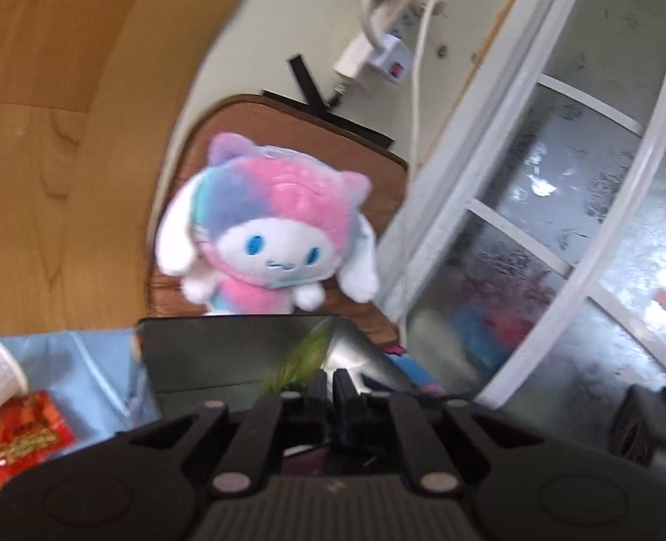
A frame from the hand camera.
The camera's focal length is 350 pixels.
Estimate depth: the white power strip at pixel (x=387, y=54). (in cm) about 29cm
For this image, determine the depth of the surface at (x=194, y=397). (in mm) about 171mm
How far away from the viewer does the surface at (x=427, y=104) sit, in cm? about 47cm
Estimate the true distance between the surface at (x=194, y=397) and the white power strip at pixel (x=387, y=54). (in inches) about 13in
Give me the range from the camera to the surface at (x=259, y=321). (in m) about 0.26m
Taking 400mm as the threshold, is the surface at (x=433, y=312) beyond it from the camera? yes
